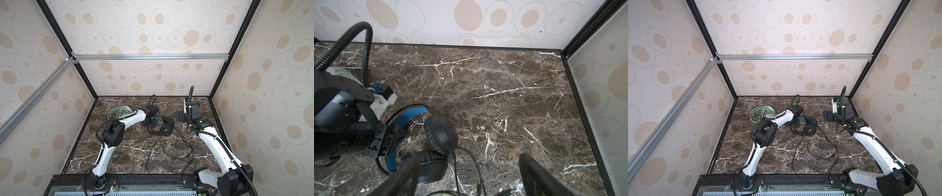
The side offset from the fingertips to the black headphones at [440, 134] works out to 63 mm left.
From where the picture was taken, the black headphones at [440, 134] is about 238 mm away.
